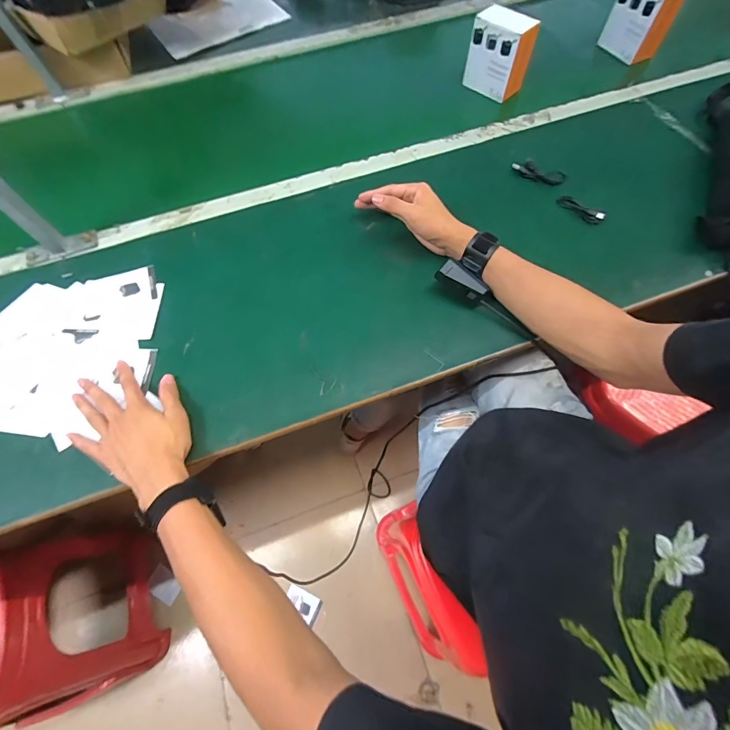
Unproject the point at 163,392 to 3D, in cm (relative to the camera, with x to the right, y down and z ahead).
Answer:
(-25.2, 3.5, 46.5)

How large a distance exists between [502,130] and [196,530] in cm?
77.6

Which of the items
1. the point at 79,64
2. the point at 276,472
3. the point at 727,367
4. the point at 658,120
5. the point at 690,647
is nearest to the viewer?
the point at 690,647

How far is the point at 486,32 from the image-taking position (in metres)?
0.65

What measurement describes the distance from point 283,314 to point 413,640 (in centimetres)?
92.9

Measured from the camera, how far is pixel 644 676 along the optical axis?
0.17 meters

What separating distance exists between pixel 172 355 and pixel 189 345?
26mm

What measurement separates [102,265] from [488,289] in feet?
1.91

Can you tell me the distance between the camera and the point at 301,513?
1.10 meters

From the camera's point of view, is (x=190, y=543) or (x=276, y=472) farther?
(x=276, y=472)

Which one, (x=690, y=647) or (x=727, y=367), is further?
(x=727, y=367)

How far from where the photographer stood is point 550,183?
0.60 meters

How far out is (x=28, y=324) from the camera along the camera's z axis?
0.53 m

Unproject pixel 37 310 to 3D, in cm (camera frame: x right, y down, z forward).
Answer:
(-47.3, -7.9, 53.7)

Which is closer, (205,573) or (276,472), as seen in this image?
(205,573)

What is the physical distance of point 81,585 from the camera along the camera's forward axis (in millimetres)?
983

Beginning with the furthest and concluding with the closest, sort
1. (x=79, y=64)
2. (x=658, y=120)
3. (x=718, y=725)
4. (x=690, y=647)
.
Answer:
(x=79, y=64), (x=658, y=120), (x=690, y=647), (x=718, y=725)

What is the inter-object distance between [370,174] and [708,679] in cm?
67.7

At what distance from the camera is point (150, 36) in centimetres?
83.3

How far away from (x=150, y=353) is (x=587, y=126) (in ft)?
2.69

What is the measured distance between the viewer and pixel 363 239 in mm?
595

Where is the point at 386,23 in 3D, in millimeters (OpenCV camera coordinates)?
(49, -777, 846)

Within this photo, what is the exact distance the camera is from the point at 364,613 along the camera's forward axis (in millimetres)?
995
